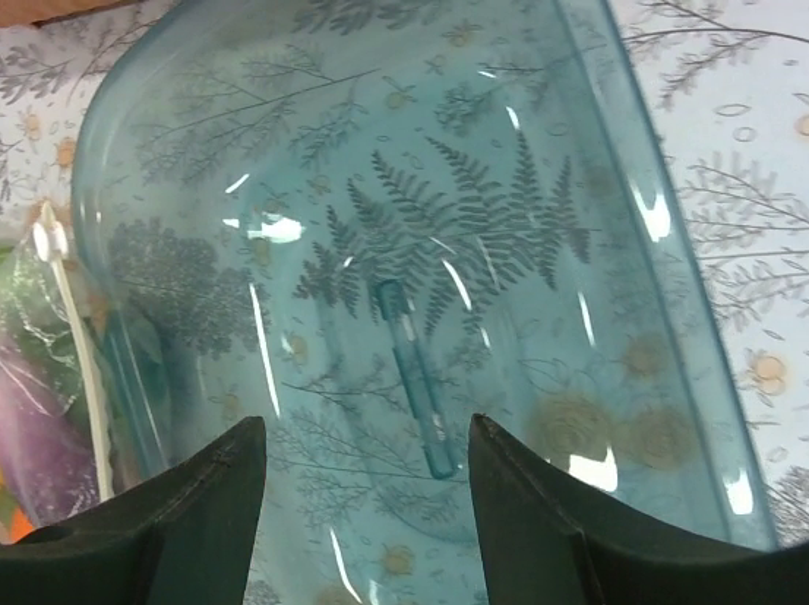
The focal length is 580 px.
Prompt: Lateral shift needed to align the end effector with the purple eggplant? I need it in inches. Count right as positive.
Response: -6.1

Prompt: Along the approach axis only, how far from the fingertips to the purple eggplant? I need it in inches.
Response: 2.2

